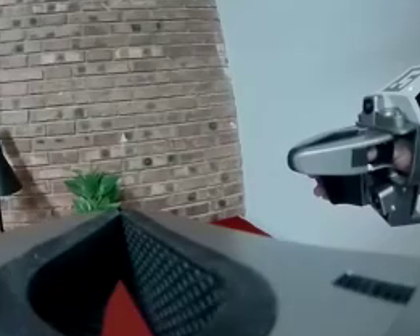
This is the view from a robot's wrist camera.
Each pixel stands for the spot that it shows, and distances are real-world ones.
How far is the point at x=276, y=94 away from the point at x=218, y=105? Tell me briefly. 11.0 in
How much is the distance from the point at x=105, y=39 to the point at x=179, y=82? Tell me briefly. I get 14.9 in.
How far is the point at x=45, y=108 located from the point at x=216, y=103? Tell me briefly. 29.6 in or so.
